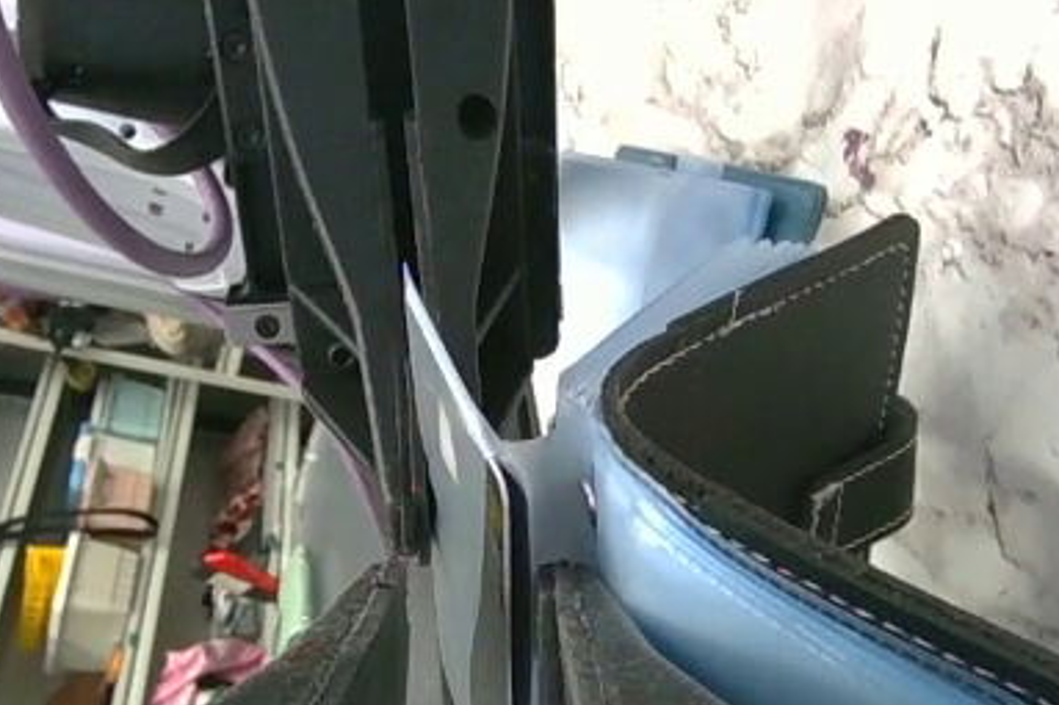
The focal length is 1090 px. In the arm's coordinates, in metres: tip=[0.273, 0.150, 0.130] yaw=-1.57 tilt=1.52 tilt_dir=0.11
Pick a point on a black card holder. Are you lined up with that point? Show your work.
Black card holder: at (761, 410)
Spot straight below the gripper: (487, 591)
Gap right in the image ≈ 0.011 m
Gap up in the image ≈ 0.034 m
Image right, in the arm's axes = (cos(yaw), sin(yaw)) = (cos(-1.57), sin(-1.57)) = (0.001, -1.000)
Image up, in the arm's axes = (-sin(yaw), cos(yaw)) = (1.000, 0.001)
Move = gap right · image right + gap up · image up = 0.011 · (0.001, -1.000) + 0.034 · (1.000, 0.001) = (0.034, -0.011) m
Target = tip + move = (0.273, 0.150) + (0.034, -0.011) = (0.307, 0.139) m
Distance to move = √(0.034² + (-0.011)²) = 0.036 m
Lined up (within 0.02 m)? 0.036 ≥ 0.02, so no
